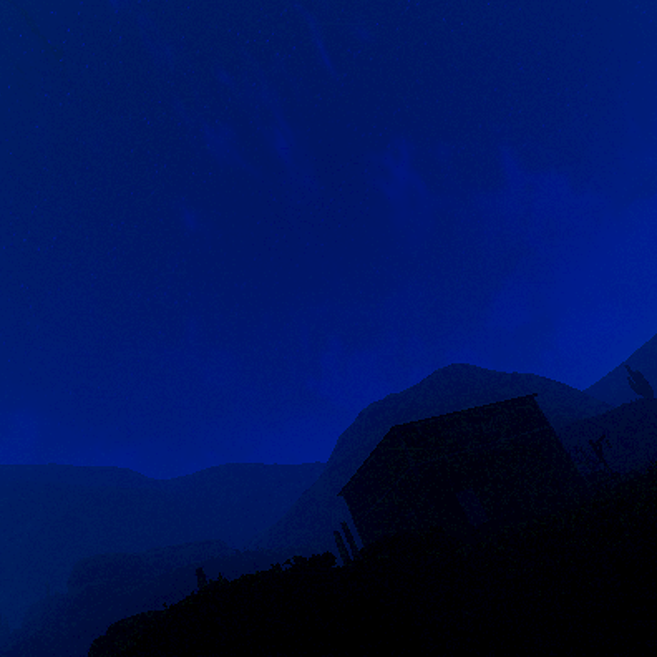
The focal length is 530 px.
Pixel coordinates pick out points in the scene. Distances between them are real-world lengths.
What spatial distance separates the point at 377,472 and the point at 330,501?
143ft

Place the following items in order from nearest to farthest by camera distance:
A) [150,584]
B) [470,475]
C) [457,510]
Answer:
[457,510] < [470,475] < [150,584]

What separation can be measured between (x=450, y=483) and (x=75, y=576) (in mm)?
48971

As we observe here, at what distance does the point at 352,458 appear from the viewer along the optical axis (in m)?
71.5

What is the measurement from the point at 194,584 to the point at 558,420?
39612mm

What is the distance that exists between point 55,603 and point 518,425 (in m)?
52.9

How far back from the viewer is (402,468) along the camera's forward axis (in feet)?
84.2

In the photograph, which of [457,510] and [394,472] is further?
[394,472]

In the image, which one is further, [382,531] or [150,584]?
[150,584]

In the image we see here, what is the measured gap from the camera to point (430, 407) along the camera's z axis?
226 ft

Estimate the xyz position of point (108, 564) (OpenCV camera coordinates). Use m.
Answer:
(-22.64, 25.12, 57.59)

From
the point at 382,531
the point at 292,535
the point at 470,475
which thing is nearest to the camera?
the point at 470,475

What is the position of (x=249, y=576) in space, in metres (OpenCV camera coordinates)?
(-1.83, 6.04, 12.78)

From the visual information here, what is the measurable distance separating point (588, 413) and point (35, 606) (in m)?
65.5

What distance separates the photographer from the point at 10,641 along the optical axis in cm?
5595

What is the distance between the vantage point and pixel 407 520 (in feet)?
84.0

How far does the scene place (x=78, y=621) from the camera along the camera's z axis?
4867 cm

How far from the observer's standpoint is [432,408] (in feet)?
224

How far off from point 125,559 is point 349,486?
3916 cm

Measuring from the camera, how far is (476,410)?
92.9 ft

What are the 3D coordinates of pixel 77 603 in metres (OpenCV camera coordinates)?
(-23.67, 26.58, 52.69)

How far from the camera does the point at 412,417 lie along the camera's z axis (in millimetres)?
68932
